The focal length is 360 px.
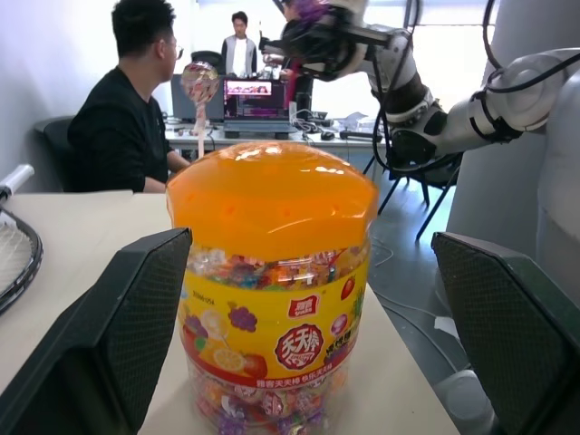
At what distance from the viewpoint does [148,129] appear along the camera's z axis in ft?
3.497

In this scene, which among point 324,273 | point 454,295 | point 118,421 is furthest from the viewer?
point 324,273

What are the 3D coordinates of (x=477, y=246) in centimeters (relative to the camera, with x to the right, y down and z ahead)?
(4.5, 0.7, 8.3)

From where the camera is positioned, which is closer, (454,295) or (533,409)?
(533,409)

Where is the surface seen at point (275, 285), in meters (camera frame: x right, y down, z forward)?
(-0.007, 0.033, 0.180)

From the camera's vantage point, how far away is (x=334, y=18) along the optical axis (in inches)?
13.34

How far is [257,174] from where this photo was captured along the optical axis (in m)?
0.192

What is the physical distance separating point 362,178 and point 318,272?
2.52 inches

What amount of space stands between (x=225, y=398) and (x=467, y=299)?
0.187 meters

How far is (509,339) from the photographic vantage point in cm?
6.8

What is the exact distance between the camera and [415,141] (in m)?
0.450

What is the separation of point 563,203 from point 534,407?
0.296 meters

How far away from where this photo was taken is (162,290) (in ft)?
0.256

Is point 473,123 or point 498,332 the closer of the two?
point 498,332

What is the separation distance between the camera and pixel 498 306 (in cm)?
7.2

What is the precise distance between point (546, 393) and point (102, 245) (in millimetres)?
568

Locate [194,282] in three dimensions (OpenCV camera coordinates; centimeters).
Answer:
(-5.1, 3.4, 19.4)

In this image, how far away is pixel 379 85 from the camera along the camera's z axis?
0.403m

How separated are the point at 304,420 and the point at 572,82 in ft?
1.119

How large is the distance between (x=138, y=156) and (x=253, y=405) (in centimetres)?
92.1

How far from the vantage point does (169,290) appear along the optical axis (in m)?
0.083

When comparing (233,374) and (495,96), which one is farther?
(495,96)

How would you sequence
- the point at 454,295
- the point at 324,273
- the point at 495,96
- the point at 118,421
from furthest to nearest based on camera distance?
the point at 495,96
the point at 324,273
the point at 454,295
the point at 118,421
